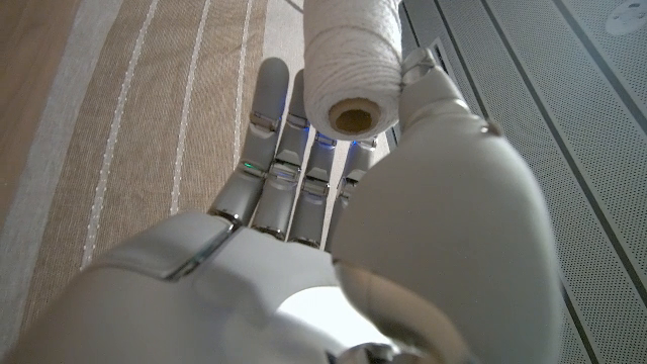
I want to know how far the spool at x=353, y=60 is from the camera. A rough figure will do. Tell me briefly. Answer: Estimated at 9 cm.
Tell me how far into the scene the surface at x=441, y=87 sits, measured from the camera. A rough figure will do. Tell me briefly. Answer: Around 8 cm.
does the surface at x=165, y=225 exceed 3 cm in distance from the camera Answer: Yes
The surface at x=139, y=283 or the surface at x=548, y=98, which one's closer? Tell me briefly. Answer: It looks like the surface at x=139, y=283 is nearer.
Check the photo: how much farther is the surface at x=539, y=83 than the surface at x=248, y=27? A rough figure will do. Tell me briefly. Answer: Just about 24 cm.
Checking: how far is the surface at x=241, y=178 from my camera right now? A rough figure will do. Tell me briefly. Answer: Looks like 10 cm.
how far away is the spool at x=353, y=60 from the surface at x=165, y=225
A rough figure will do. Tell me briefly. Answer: The distance is about 9 cm.
